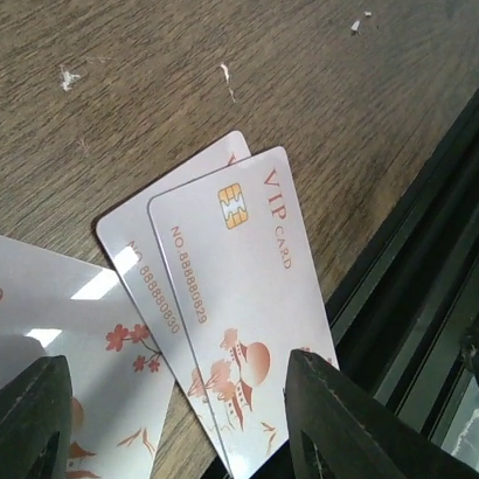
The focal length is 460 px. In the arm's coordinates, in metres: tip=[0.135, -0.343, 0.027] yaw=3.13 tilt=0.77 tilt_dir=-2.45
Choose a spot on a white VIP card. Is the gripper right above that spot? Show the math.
White VIP card: pixel (230, 229)
Going straight down, the gripper lands at: (131, 361)
Gap right in the picture ≈ 0.033 m
Gap up in the picture ≈ 0.031 m
Picture right, in the arm's axes = (cos(yaw), sin(yaw)) = (cos(3.13), sin(3.13)) = (-1.000, 0.012)
Picture up, in the arm's axes = (-sin(yaw), cos(yaw)) = (-0.012, -1.000)
Move = gap right · picture right + gap up · picture up = 0.033 · (-1.000, 0.012) + 0.031 · (-0.012, -1.000) = (-0.033, -0.031) m
New position = tip + move = (0.135, -0.343) + (-0.033, -0.031) = (0.102, -0.374) m
Distance to move = √((-0.033)² + (-0.031)²) = 0.045 m
Lined up (within 0.02 m)? 0.045 ≥ 0.02, so no
